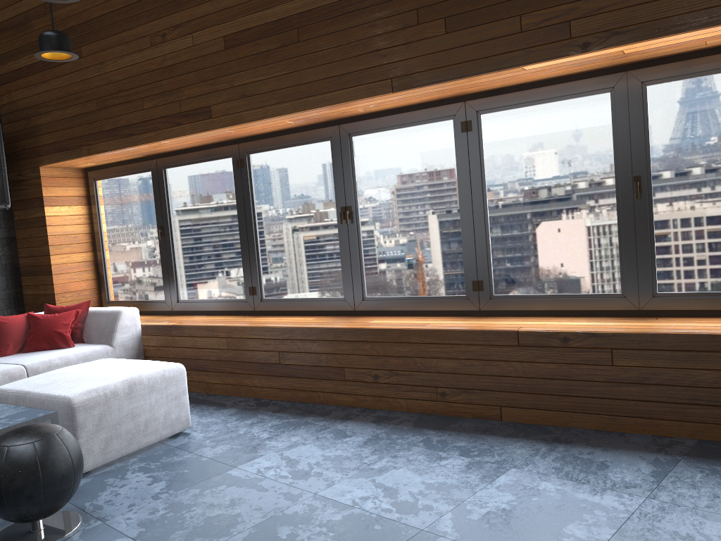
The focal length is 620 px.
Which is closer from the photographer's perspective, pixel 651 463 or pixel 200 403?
pixel 651 463

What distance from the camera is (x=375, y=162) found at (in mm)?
4373

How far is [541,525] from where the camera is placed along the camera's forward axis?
93.3 inches

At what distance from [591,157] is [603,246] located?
523 millimetres

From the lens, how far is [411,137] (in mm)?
4214

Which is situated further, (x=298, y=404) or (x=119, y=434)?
(x=298, y=404)

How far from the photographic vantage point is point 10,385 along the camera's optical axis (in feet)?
11.8

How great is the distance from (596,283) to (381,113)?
1809mm

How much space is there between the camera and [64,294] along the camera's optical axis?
5764 mm

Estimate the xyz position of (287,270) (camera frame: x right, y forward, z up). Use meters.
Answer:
(-0.57, 4.87, -0.01)

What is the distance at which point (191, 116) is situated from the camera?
4.59 metres

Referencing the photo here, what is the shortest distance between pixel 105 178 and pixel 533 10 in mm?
4225

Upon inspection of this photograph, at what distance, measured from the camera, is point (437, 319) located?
4.10m

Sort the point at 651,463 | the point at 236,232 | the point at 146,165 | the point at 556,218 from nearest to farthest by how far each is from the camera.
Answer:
the point at 651,463
the point at 556,218
the point at 236,232
the point at 146,165

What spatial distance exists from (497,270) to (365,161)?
122 cm

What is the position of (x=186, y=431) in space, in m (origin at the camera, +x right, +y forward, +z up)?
(-1.09, 3.90, -1.01)

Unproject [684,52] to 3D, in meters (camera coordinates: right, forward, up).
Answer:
(1.72, 3.31, 1.15)

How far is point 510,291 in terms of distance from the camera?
397 cm

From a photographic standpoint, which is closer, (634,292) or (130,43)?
(634,292)

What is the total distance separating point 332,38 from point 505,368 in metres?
2.27

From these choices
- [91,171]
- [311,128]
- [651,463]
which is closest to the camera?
[651,463]

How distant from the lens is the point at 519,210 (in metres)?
3.89

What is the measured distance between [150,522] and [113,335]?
248 cm
